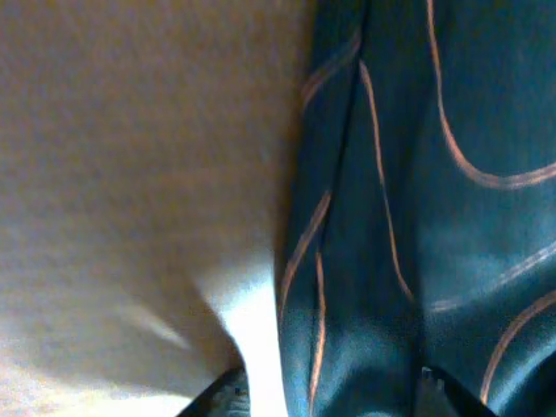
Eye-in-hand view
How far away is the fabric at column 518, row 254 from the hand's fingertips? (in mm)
Around 50 mm to the fabric at column 518, row 254.

